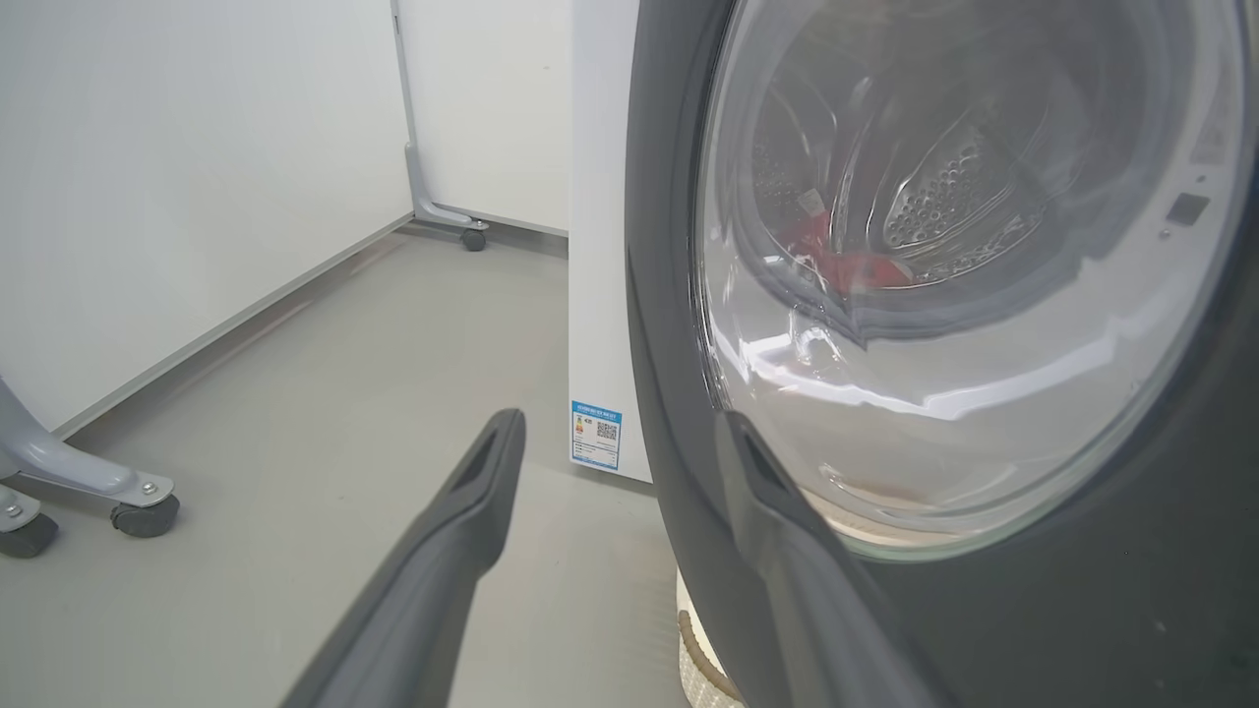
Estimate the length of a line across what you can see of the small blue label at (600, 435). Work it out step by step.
Real size ≈ 6.1 cm
Endpoints: (571, 433), (619, 437)
Apparent size = √((619 - 571)² + (437 - 433)²) = 48 px
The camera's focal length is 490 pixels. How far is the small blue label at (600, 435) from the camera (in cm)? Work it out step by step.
Depth = focal length × real size / apparent size = 490 × 6.1 / 48 = 62.3 cm
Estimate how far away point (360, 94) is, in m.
0.893
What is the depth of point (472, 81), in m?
0.946
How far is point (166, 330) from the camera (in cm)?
67.6
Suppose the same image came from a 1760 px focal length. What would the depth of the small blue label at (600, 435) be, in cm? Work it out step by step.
Depth = focal length × real size / apparent size = 1760 × 6.1 / 48 = 223.7 cm
